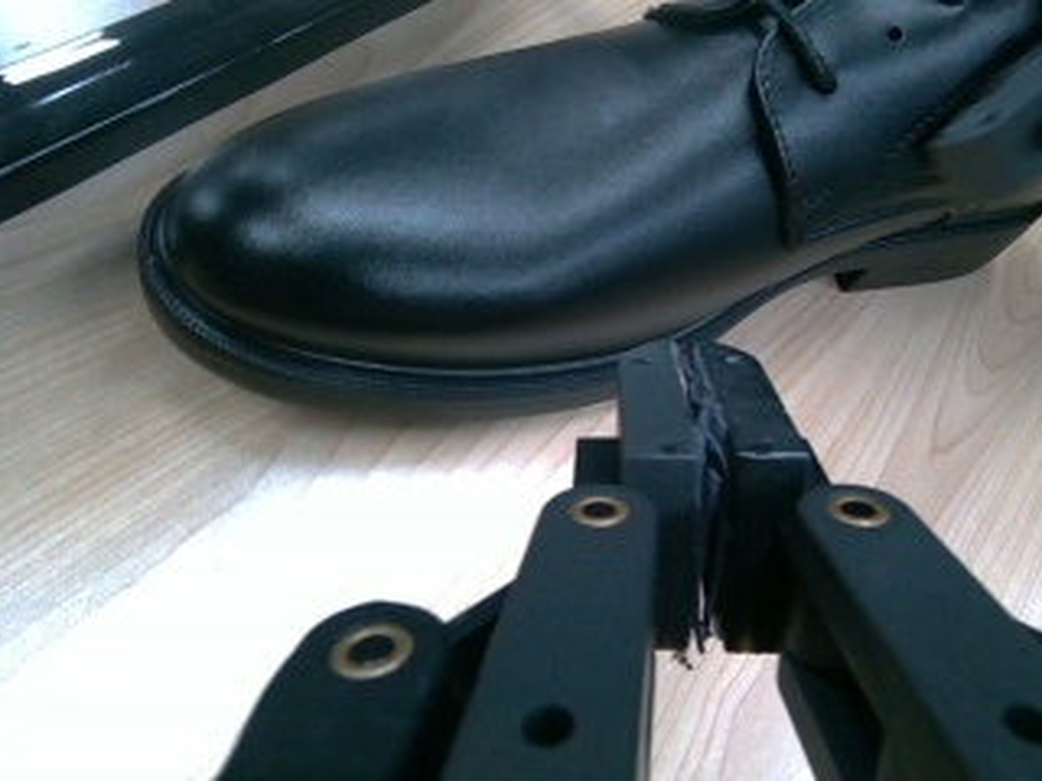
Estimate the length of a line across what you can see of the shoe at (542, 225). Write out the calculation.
Actual span ≈ 18.3 cm
Edges: (164, 326), (947, 118)
Apparent span = sqrt((947 - 164)^2 + (326 - 118)^2) = 810 px
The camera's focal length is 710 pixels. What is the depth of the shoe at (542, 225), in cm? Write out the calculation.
Depth = focal length * actual span / apparent span = 710 * 18.3 / 810 = 16.0 cm
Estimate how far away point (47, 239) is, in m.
0.170
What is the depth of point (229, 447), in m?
0.161
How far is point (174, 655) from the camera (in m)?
0.140
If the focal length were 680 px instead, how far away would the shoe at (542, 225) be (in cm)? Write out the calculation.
Depth = focal length * actual span / apparent span = 680 * 18.3 / 810 = 15.4 cm
